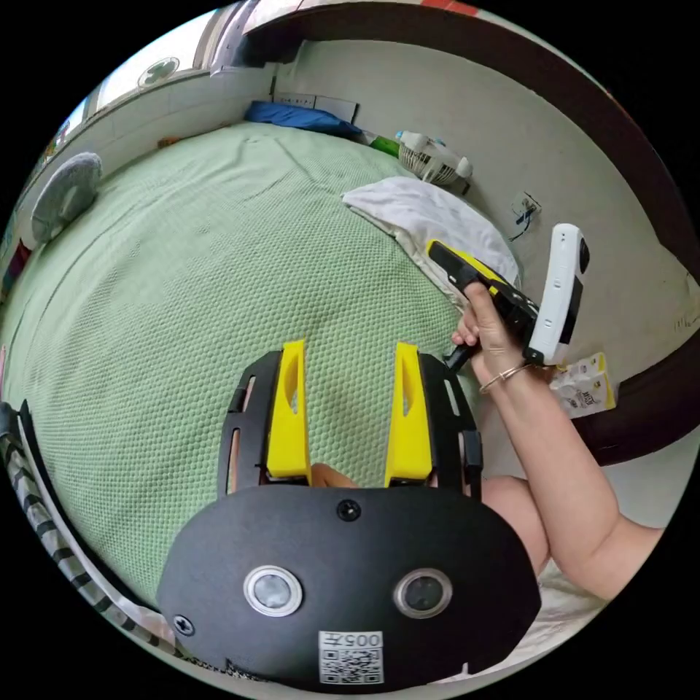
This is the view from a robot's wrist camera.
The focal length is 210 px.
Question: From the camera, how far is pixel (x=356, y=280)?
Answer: 25.9 cm.

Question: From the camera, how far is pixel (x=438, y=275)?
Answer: 29.7 cm.

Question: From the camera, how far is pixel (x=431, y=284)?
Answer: 29.2 cm.

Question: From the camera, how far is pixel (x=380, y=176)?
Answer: 42.3 cm.

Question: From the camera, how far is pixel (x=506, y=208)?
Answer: 56.8 cm.

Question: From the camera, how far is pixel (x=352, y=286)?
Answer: 25.5 cm.

